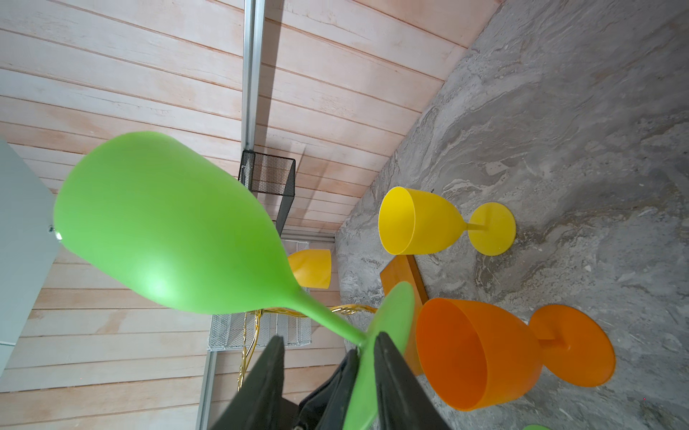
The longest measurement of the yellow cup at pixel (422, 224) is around eleven centimetres.
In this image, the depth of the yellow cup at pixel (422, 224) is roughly twenty-eight centimetres.
